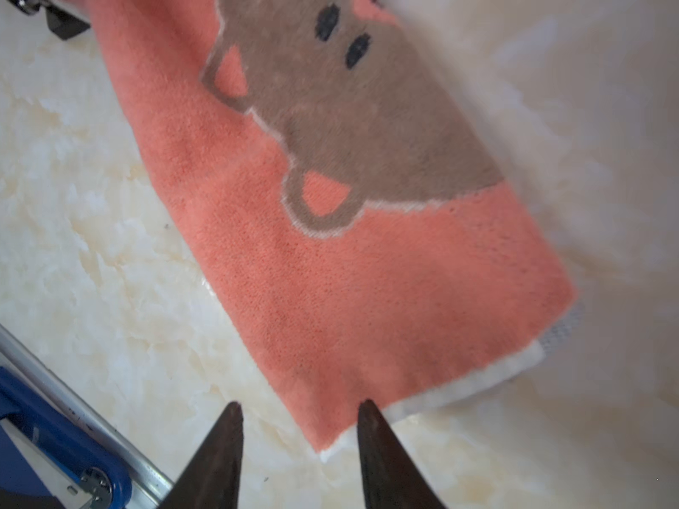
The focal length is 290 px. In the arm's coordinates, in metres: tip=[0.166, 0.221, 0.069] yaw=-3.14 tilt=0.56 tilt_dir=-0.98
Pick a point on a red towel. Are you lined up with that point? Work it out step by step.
Red towel: at (386, 276)
Spot straight below the gripper: (318, 378)
Error right in the image ≈ 0.028 m
Error up in the image ≈ 0.043 m
Image right, in the arm's axes = (cos(yaw), sin(yaw)) = (cos(-3.14), sin(-3.14)) = (-1.000, -0.002)
Image up, in the arm's axes = (-sin(yaw), cos(yaw)) = (0.002, -1.000)
Move = error right · image right + error up · image up = 0.028 · (-1.000, -0.002) + 0.043 · (0.002, -1.000) = (-0.028, -0.043) m
Target = tip + move = (0.166, 0.221) + (-0.028, -0.043) = (0.138, 0.178) m
Length of the move = √((-0.028)² + (-0.043)²) = 0.051 m
Lined up (within 0.02 m)? 0.051 ≥ 0.02, so no
